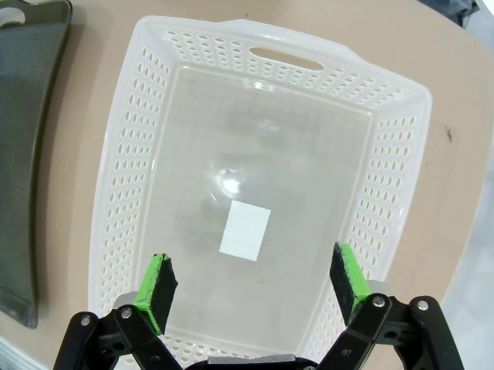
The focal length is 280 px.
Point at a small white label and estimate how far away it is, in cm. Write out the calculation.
Position in the image: (245, 230)
Edge pixels: (237, 257), (251, 205)
Apparent size = sqrt((251 - 237)**2 + (257 - 205)**2) = 54 px
Physical size ~ 5.1 cm
Distance = focal length * physical size / apparent size = 280 * 5.1 / 54 = 26.4 cm
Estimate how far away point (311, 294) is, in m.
0.26
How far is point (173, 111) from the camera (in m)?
0.24
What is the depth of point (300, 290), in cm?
26.3
